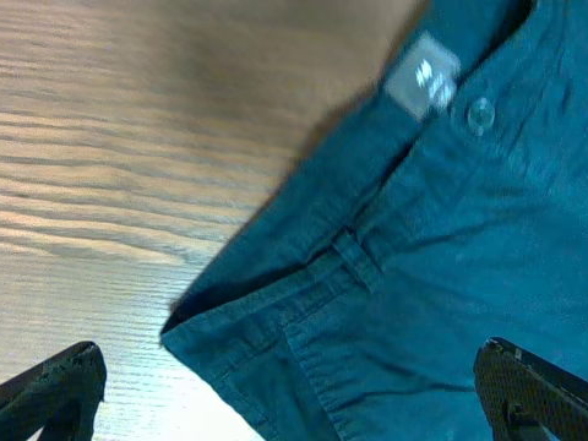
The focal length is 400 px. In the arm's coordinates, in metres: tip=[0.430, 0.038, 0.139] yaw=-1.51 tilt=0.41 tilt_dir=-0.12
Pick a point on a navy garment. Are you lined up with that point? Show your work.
Navy garment: at (455, 232)
Going straight down, the gripper lands at: (271, 265)
Offset right in the image ~ 0.113 m
Offset up in the image ~ 0.020 m
Image right, in the arm's axes = (cos(yaw), sin(yaw)) = (cos(-1.51), sin(-1.51)) = (0.061, -0.998)
Image up, in the arm's axes = (-sin(yaw), cos(yaw)) = (0.998, 0.061)
Move = offset right * image right + offset up * image up = 0.113 * (0.061, -0.998) + 0.020 * (0.998, 0.061) = (0.027, -0.112) m
Goal = tip + move = (0.430, 0.038) + (0.027, -0.112) = (0.457, -0.074) m
Length of the move = sqrt(0.027**2 + (-0.112)**2) = 0.115 m
Lined up (within 0.02 m)? 0.115 >= 0.02, so no
